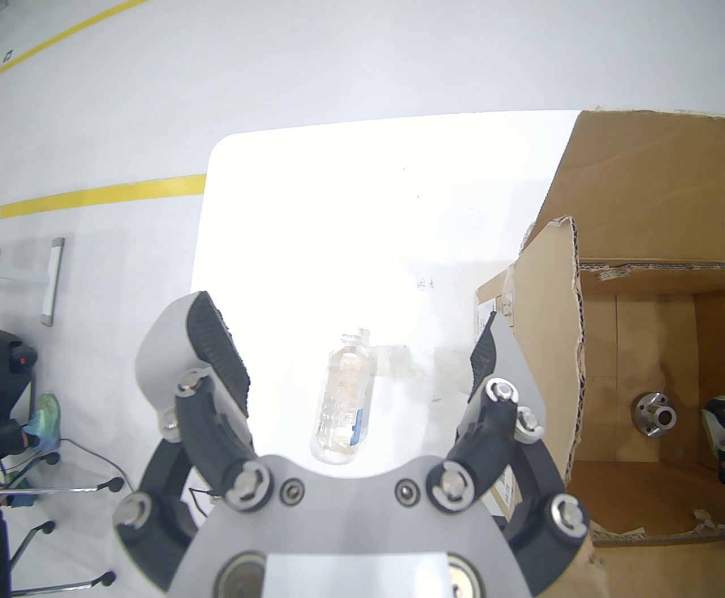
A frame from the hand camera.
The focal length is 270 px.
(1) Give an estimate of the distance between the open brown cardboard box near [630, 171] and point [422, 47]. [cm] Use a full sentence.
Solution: Measured point to point, the open brown cardboard box near [630, 171] and point [422, 47] are 138.4 centimetres apart.
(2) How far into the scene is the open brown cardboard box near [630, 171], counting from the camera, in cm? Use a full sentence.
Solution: The depth of the open brown cardboard box near [630, 171] is 15.6 centimetres.
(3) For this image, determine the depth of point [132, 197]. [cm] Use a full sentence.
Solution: The camera depth at point [132, 197] is 130.8 centimetres.
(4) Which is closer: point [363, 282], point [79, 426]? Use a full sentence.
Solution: Between point [363, 282] and point [79, 426], the lens is nearest to point [363, 282].
